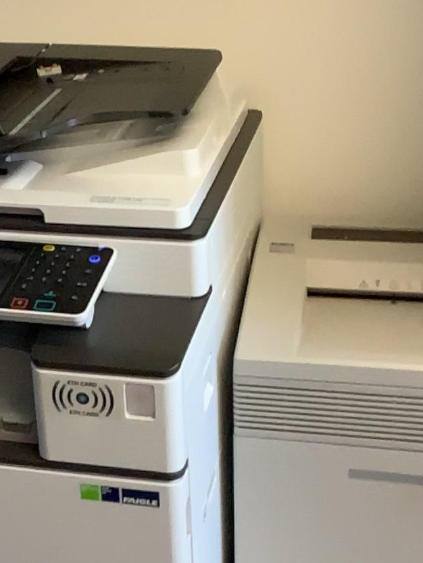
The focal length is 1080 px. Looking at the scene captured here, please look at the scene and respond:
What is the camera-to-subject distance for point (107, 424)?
51.3 inches

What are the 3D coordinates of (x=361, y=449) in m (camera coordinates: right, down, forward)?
(0.21, 0.23, 1.53)

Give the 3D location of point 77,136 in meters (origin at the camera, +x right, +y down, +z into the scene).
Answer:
(-0.20, -0.22, 1.57)

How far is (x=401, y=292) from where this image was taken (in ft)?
5.28

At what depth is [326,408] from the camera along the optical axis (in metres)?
1.51

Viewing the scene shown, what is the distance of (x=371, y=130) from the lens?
1811 mm

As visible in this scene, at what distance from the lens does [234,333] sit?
154cm

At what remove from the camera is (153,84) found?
173cm

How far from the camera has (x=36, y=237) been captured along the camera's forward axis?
138cm

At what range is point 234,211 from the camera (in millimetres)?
1504

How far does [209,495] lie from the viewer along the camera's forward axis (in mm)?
1607
